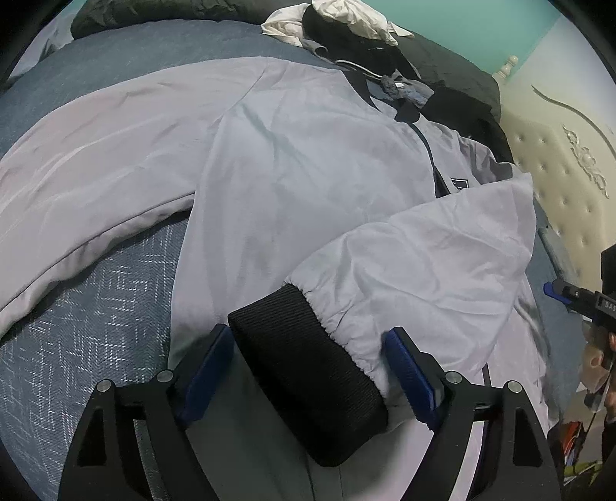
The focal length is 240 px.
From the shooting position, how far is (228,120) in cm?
13.8

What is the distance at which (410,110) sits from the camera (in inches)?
13.50

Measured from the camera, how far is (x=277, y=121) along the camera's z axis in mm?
162

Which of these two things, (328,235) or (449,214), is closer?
(328,235)

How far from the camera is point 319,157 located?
162mm

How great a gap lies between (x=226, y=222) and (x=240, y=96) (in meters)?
0.135

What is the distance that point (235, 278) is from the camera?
10.7 centimetres

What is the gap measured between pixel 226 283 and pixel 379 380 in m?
0.087

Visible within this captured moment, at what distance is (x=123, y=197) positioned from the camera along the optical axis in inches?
3.73

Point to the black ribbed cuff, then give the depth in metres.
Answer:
(308, 370), 0.097 metres

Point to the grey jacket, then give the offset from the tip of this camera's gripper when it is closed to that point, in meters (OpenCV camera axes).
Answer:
(308, 162), offset (0.000, -0.103, 0.023)

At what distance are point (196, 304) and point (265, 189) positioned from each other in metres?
0.071

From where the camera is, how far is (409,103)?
0.351 metres

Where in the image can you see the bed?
[96,309]

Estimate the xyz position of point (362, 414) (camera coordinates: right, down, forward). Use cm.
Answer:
(2.4, 7.0, 9.1)

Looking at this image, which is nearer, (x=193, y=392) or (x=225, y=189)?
(x=193, y=392)

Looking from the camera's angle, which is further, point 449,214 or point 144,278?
point 449,214

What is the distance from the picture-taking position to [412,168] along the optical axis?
0.669 ft

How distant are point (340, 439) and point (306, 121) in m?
0.221

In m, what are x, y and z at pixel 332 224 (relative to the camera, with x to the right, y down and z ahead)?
(0.014, -0.023, 0.140)
